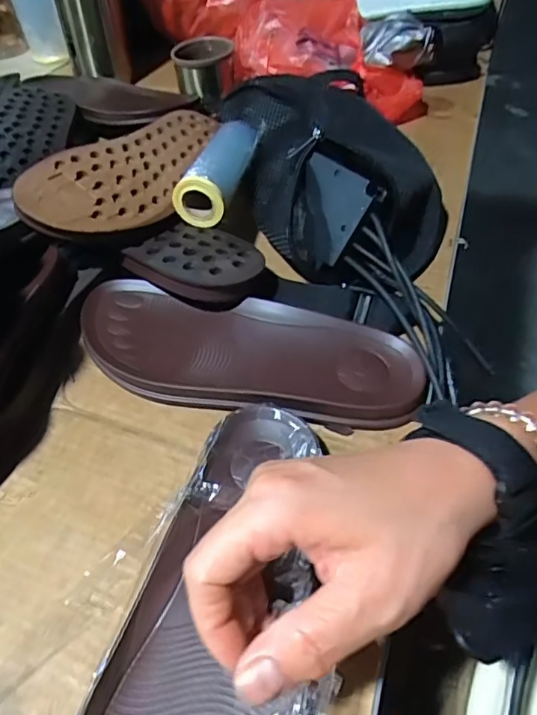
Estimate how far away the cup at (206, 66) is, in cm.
62.1
